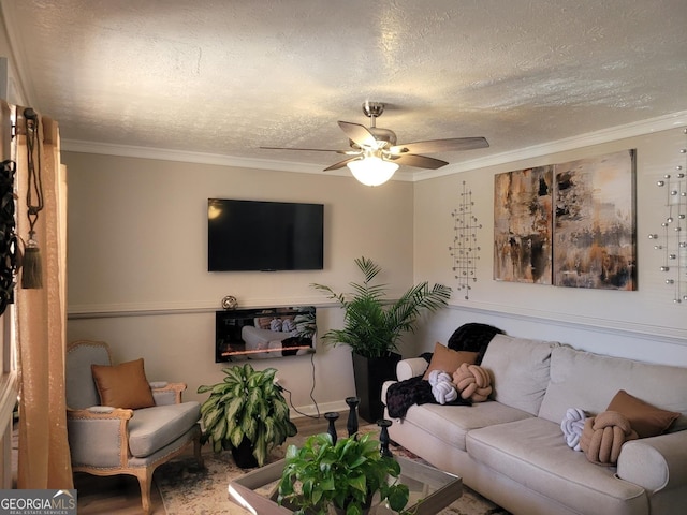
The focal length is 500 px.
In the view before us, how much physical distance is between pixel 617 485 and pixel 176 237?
3593 mm

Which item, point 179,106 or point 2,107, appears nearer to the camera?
point 2,107

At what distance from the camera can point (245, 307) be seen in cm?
459

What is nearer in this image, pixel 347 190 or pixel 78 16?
pixel 78 16

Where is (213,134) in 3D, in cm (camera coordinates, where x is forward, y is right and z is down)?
(369, -96, -91)

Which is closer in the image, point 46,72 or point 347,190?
point 46,72

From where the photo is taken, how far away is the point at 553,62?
2.29 metres

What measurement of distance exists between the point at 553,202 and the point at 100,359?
11.9ft

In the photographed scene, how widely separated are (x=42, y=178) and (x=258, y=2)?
111 centimetres

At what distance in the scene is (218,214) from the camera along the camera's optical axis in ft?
14.5

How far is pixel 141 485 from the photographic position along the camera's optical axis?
119 inches

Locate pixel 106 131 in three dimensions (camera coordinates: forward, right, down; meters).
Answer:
(3.62, -1.71, -0.91)

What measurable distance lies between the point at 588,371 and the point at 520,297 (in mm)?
998

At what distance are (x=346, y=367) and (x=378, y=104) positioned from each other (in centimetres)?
296

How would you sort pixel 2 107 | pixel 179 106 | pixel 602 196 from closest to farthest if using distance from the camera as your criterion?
1. pixel 2 107
2. pixel 179 106
3. pixel 602 196

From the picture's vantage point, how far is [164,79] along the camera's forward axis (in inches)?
98.7

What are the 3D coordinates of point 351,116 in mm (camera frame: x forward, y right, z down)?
(3154, 51, -890)

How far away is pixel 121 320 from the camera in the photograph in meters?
4.12

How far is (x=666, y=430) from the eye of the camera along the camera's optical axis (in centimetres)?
271

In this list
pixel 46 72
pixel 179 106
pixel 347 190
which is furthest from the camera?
pixel 347 190

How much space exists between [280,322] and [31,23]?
3.25 metres

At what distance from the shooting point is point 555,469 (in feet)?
8.64

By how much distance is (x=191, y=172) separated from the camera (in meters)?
4.38
